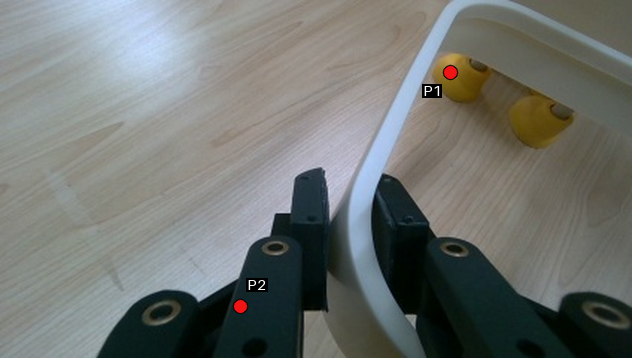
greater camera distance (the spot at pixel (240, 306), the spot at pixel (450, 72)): The spot at pixel (450, 72)
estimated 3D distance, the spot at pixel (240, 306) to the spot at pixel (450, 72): 26.8 cm
